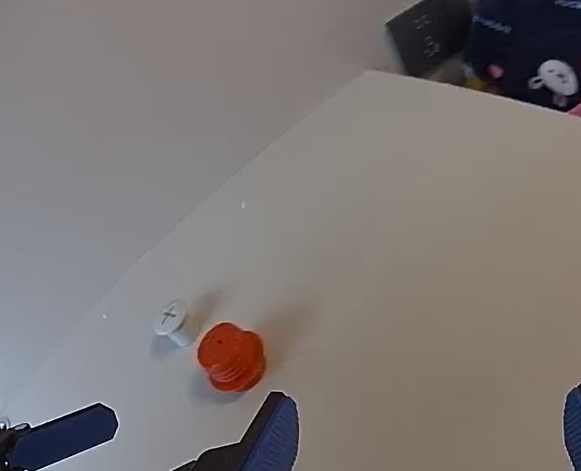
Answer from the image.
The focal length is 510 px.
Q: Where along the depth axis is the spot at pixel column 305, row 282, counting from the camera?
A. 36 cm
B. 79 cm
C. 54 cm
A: A.
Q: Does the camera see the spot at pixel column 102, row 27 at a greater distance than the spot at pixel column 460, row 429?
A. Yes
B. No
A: A.
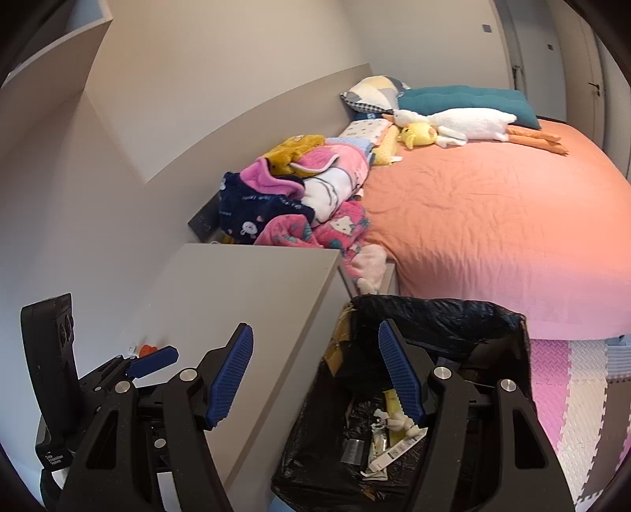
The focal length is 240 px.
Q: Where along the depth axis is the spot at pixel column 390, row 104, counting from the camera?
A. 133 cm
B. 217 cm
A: A.
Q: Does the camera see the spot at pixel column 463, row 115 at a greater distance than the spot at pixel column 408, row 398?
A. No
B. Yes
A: B.
